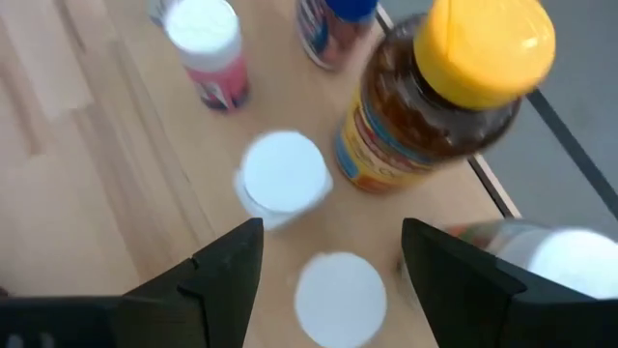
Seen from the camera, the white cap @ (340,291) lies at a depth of 15.7 cm.
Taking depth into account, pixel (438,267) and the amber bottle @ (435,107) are 7.1 cm apart.
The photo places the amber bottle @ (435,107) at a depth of 12.8 cm.
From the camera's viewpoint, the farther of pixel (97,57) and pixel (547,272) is pixel (97,57).
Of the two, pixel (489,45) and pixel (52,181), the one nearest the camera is pixel (489,45).
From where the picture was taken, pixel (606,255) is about 11.9 cm away.
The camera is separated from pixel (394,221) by 23.2 cm.
